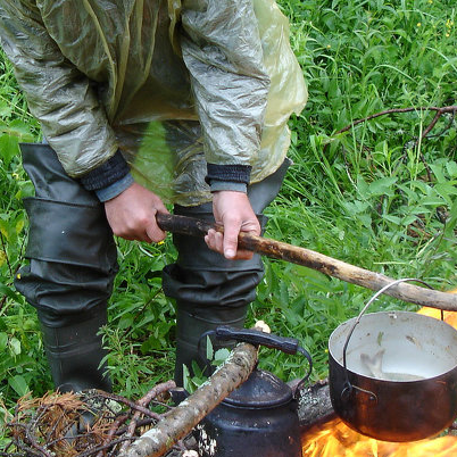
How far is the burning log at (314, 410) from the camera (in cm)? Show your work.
Opposite edges: (312, 385), (320, 426)
Physical span ~ 14.2 cm
Apparent span = sqrt((320 - 312)**2 + (426 - 385)**2) = 42 px
Focal length ~ 900 px
Distance = focal length * physical span / apparent span = 900 * 14.2 / 42 = 304.3 cm
